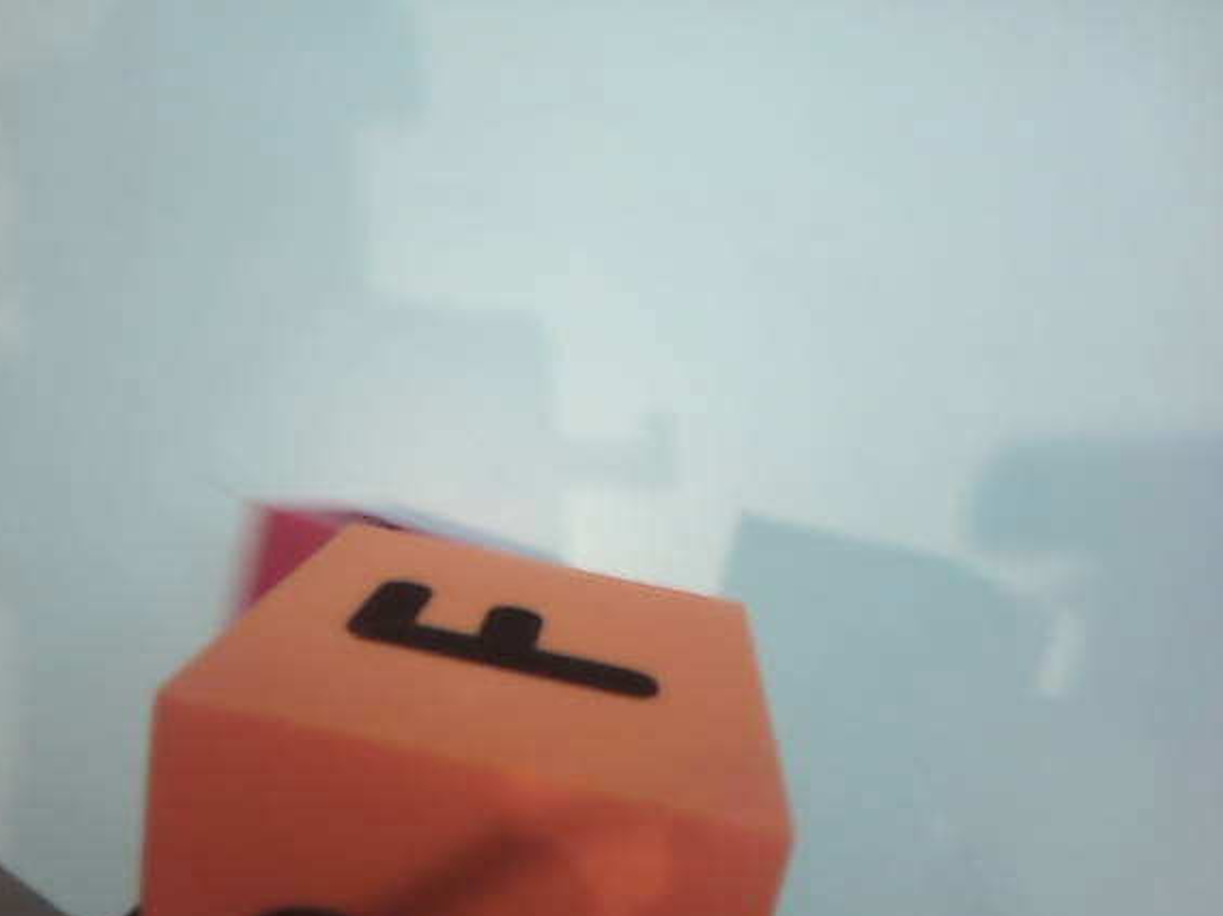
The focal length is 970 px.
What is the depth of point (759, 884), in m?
0.077
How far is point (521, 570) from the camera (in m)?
0.114
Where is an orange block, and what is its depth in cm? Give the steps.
Position in the image: (473, 798)
Endpoints: (149, 753), (781, 882)
Size in the image = √((781 − 149)² + (882 − 753)²) = 645 px
Actual size ≈ 5.2 cm
Depth = focal length × actual size ÷ size in the image = 970 × 5.2 ÷ 645 = 7.8 cm
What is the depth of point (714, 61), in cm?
24.2
